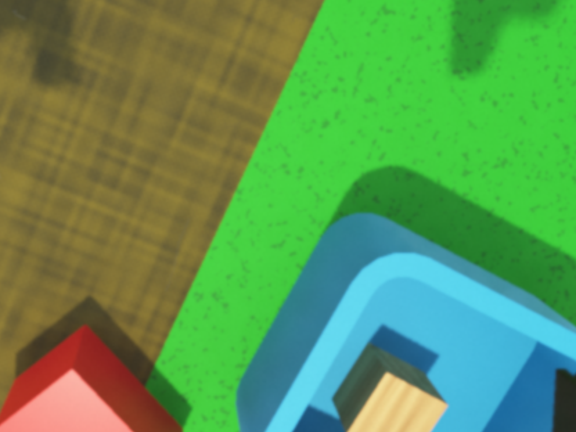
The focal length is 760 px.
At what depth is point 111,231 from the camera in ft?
0.928

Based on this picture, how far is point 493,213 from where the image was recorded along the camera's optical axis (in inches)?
11.92

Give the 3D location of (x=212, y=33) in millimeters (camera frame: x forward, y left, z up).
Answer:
(271, 27, 65)

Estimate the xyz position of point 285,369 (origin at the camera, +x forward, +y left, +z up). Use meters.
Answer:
(0.262, 0.001, -0.053)

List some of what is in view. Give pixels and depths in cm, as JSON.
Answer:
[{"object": "bin", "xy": [443, 339], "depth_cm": 31.0}]

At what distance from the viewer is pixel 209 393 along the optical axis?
304 mm

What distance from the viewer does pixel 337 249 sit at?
0.893ft

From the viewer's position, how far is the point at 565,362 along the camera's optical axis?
0.294 m

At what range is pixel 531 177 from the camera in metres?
0.301

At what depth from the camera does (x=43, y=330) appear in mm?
288

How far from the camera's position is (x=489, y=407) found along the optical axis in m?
0.320
